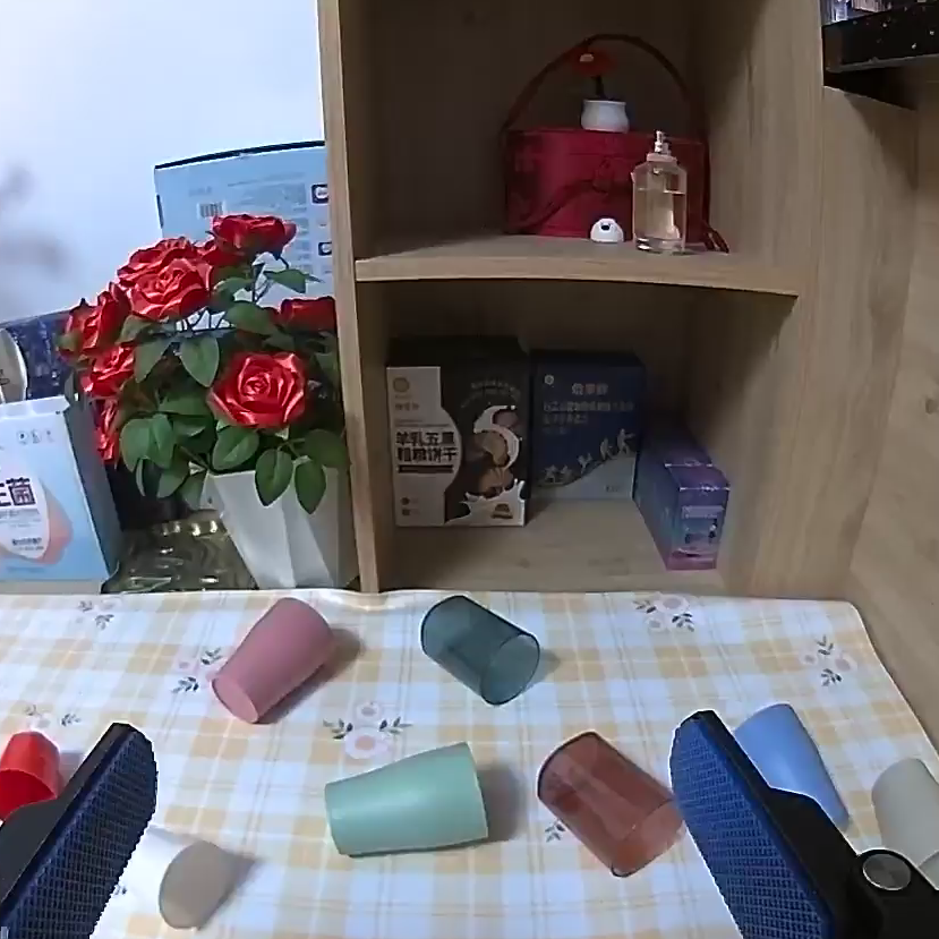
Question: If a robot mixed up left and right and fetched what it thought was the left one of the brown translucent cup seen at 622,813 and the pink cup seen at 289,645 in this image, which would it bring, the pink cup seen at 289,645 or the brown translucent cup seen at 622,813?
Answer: The brown translucent cup

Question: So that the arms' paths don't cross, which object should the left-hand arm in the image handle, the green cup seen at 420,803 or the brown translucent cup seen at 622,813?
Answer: The green cup

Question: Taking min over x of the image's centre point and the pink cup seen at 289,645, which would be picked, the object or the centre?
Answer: The object

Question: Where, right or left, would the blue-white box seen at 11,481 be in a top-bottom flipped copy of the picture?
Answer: Left

